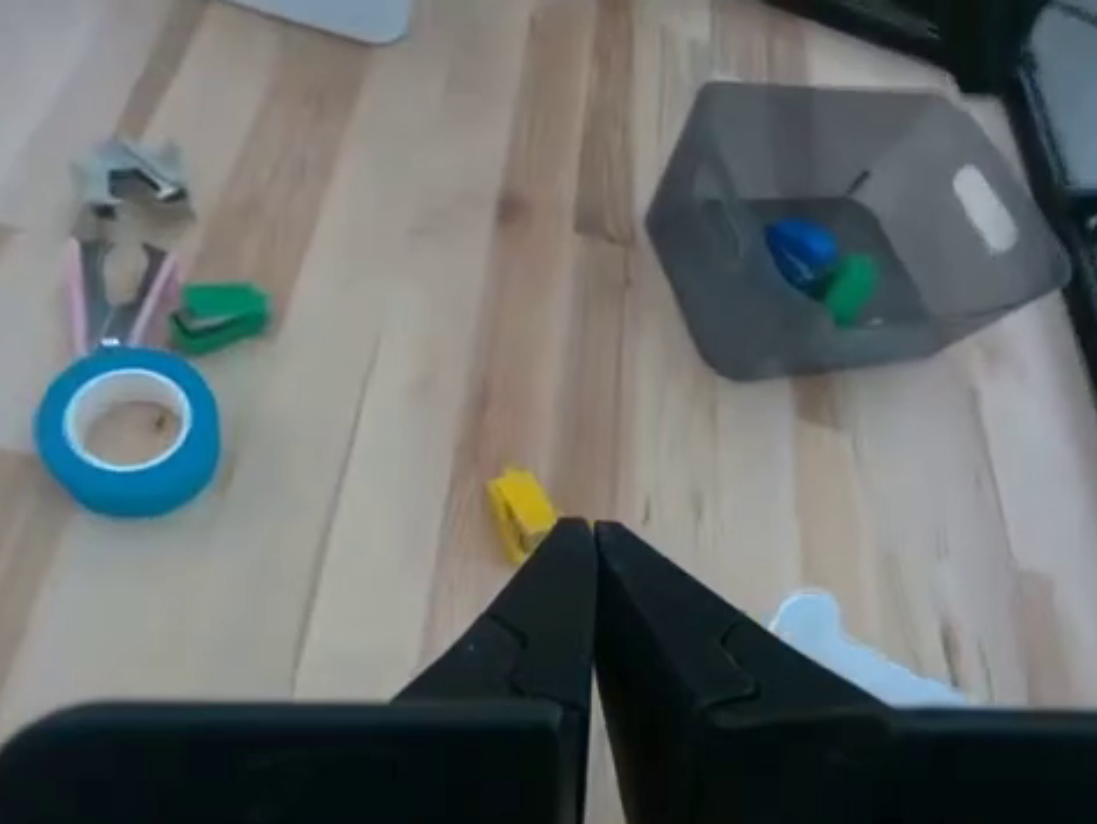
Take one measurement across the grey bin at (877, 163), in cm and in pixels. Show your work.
Actual span ≈ 21.3 cm
Endpoints: (652, 241), (1027, 197)
Apparent span = sqrt((1027 - 652)^2 + (241 - 197)^2) = 378 px
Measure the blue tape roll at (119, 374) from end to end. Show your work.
Actual span ≈ 6.5 cm
Endpoints: (127, 349), (127, 516)
Apparent span = 516 - 349 = 167 px
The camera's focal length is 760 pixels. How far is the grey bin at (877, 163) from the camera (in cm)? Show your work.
Distance from the camera = focal length * actual span / apparent span = 760 * 21.3 / 378 = 42.8 cm
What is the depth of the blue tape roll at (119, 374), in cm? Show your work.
Distance from the camera = focal length * actual span / apparent span = 760 * 6.5 / 167 = 29.6 cm
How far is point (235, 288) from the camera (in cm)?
32.3
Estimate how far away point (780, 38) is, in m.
0.57
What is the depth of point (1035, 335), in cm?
49.4
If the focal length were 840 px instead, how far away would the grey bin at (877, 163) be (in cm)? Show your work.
Distance from the camera = focal length * actual span / apparent span = 840 * 21.3 / 378 = 47.3 cm
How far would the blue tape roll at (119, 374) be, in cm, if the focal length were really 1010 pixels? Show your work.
Distance from the camera = focal length * actual span / apparent span = 1010 * 6.5 / 167 = 39.3 cm
